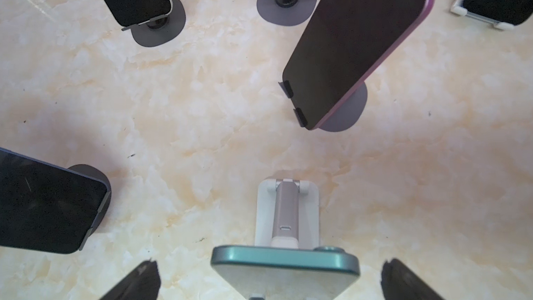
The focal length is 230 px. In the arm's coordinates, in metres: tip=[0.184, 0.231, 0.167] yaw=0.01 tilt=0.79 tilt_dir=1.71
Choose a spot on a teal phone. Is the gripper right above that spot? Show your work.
Teal phone: pixel (283, 275)
Going straight down, the gripper lands at: (268, 269)
Offset right in the image ≈ 0.006 m
Offset up in the image ≈ -0.004 m
Image right, in the arm's axes = (cos(yaw), sin(yaw)) = (cos(0.01), sin(0.01)) = (1.000, 0.010)
Image up, in the arm's axes = (-sin(yaw), cos(yaw)) = (-0.010, 1.000)
Move = offset right * image right + offset up * image up = 0.006 * (1.000, 0.010) + (-0.004) * (-0.010, 1.000) = (0.006, -0.004) m
Target = tip + move = (0.184, 0.231) + (0.006, -0.004) = (0.190, 0.227) m
Length of the move = sqrt(0.006^2 + (-0.004)^2) = 0.007 m
Lined up (within 0.02 m)? 0.007 < 0.02, so yes
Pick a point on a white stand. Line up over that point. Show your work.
White stand: pixel (287, 213)
Going straight down, the gripper lands at: (268, 269)
Offset right in the image ≈ 0.005 m
Offset up in the image ≈ 0.025 m
Image right, in the arm's axes = (cos(yaw), sin(yaw)) = (cos(0.01), sin(0.01)) = (1.000, 0.010)
Image up, in the arm's axes = (-sin(yaw), cos(yaw)) = (-0.010, 1.000)
Move = offset right * image right + offset up * image up = 0.005 * (1.000, 0.010) + 0.025 * (-0.010, 1.000) = (0.005, 0.025) m
Target = tip + move = (0.184, 0.231) + (0.005, 0.025) = (0.189, 0.256) m
Length of the move = sqrt(0.005^2 + 0.025^2) = 0.025 m
Already lined up (within 0.02 m)? 0.025 >= 0.02, so no
